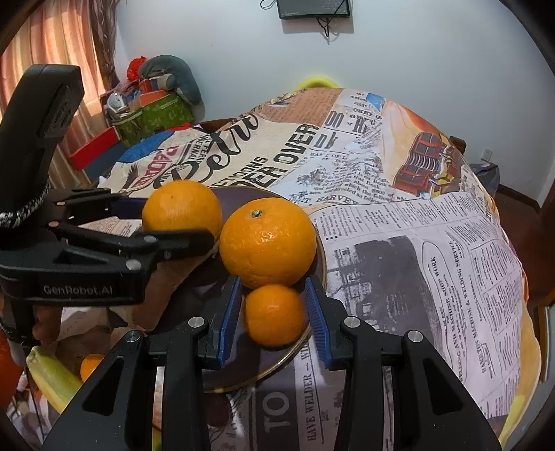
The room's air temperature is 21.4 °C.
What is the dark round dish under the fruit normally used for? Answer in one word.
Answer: Serving
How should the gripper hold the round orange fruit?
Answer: Gently, without squeezing hard
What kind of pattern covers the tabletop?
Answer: Printed newspaper-style text and pictures
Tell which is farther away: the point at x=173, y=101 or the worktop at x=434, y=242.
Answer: the point at x=173, y=101
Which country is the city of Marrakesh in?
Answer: Marrakesh is in Morocco.
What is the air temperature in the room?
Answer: 21.4 °C
